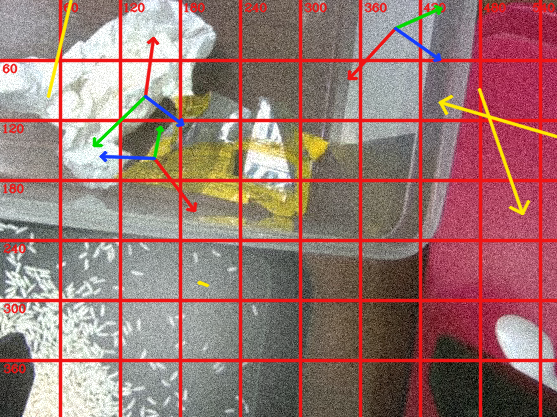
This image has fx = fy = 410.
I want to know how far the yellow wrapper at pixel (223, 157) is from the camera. approx. 193 millimetres
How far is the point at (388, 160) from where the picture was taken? approx. 188 millimetres
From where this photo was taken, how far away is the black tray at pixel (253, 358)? approx. 239 millimetres
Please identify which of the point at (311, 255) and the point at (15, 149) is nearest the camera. the point at (15, 149)
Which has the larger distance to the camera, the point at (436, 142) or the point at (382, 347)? the point at (382, 347)
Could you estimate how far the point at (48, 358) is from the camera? approx. 205 millimetres
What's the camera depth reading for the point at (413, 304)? approx. 273 millimetres
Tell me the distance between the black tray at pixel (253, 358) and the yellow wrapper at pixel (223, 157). approx. 121 millimetres
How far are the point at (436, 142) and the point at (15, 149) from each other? approx. 200 millimetres
